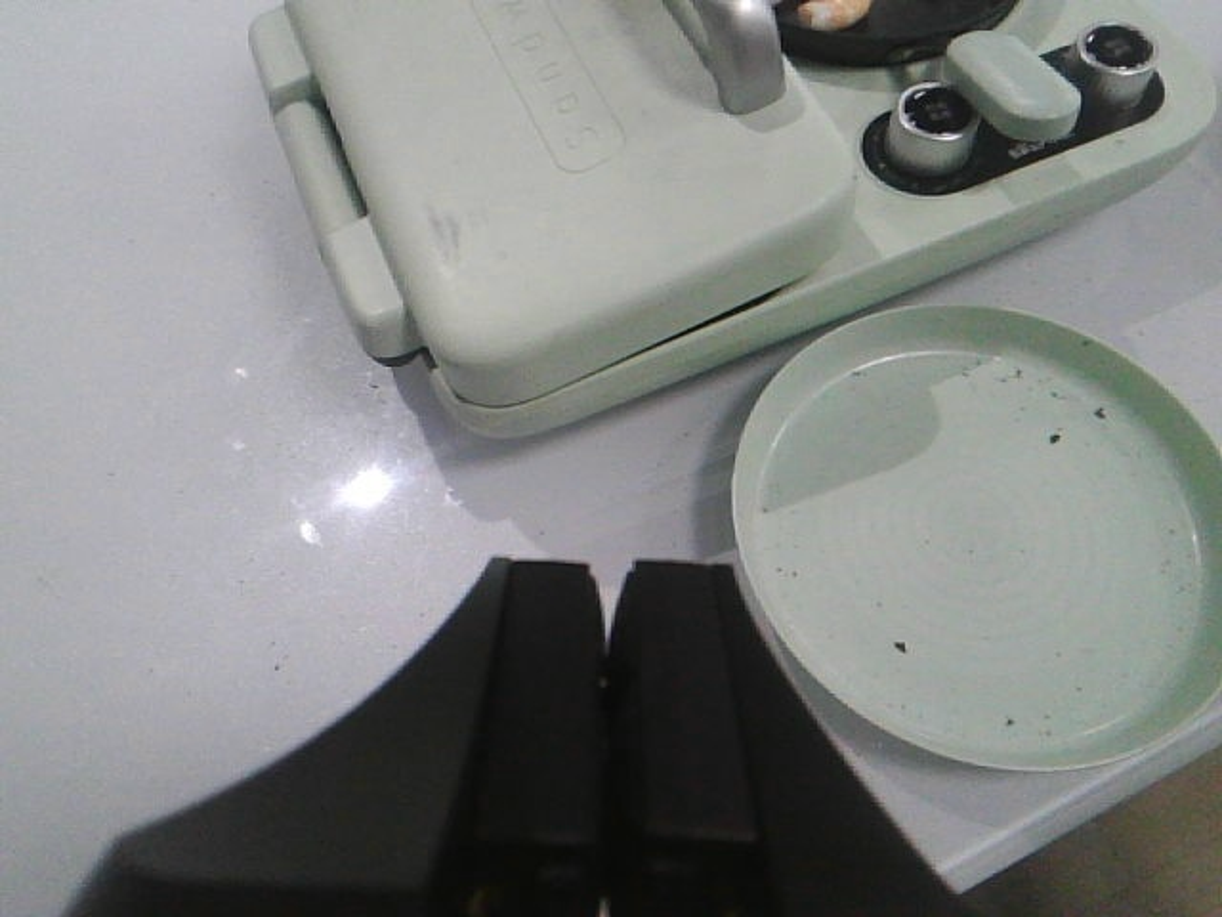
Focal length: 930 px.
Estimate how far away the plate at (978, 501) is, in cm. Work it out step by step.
True span: about 18.2 cm
Edge pixels: (977, 308), (977, 763)
Apparent span = 763 - 308 = 455 px
Depth = focal length * true span / apparent span = 930 * 18.2 / 455 = 37.2 cm
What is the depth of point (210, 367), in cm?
42.6
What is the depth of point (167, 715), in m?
0.348
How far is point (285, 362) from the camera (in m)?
0.425
